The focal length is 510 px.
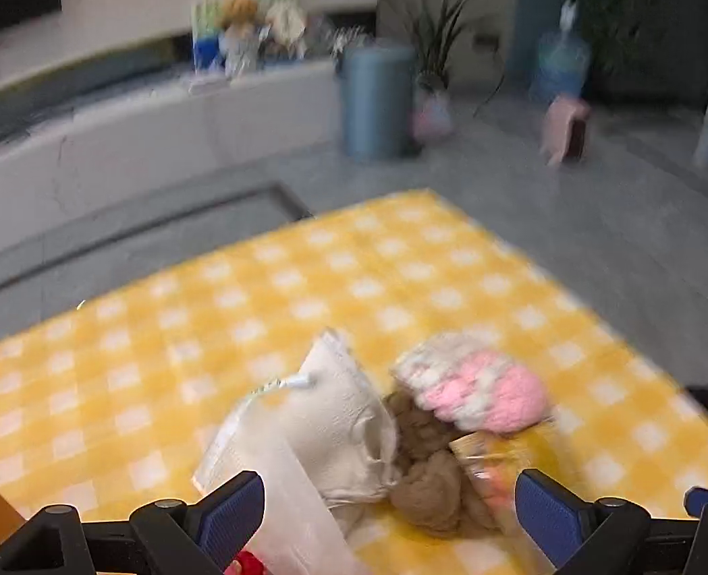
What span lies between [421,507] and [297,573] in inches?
3.27

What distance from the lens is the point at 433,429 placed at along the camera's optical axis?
0.30 metres

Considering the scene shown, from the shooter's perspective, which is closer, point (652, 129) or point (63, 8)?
point (63, 8)

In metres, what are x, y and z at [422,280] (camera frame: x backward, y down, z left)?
(-0.488, -0.007, -0.066)

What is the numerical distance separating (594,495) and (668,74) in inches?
113.65

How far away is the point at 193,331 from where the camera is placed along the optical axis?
43.9cm

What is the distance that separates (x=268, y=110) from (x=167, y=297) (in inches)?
48.18

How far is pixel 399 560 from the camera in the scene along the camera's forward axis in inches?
10.87

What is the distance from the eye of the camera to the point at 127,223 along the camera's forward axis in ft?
4.50

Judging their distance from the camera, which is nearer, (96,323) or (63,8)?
(96,323)

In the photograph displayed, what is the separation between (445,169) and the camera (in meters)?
1.59

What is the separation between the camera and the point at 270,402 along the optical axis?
0.920 feet

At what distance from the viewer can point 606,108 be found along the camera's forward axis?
91.77 inches

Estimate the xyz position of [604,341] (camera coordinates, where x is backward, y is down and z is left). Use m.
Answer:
(-0.420, 0.045, -0.229)

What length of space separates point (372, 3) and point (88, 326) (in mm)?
1737

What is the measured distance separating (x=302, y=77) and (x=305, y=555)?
1.55 meters

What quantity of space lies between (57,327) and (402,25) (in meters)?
1.84

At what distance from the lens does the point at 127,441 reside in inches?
13.60

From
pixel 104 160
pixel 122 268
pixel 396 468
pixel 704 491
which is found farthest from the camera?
pixel 104 160

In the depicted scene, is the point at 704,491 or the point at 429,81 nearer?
the point at 704,491

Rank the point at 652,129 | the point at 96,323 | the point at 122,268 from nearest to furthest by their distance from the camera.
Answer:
1. the point at 96,323
2. the point at 122,268
3. the point at 652,129

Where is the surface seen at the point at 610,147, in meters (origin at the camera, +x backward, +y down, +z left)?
(-1.869, -0.622, -1.053)

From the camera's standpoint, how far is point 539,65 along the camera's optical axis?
2.13 metres
